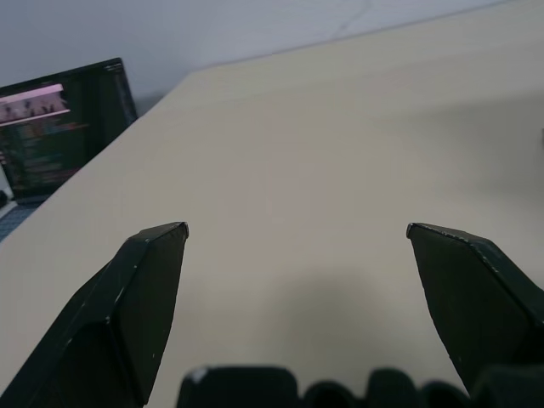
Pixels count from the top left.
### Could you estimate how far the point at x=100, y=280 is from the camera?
6.5 centimeters.

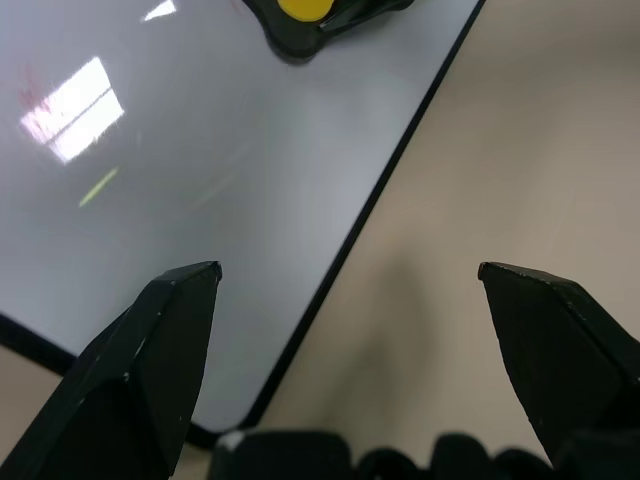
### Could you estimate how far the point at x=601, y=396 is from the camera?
6.3 centimeters.

